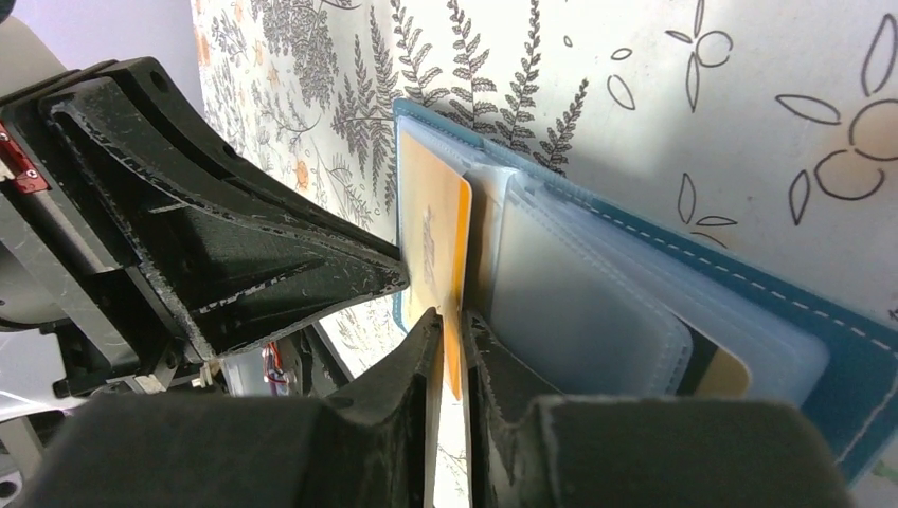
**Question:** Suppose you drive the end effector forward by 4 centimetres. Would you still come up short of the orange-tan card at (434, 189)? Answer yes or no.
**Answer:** no

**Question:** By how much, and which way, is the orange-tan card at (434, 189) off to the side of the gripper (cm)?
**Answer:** left 0.5 centimetres

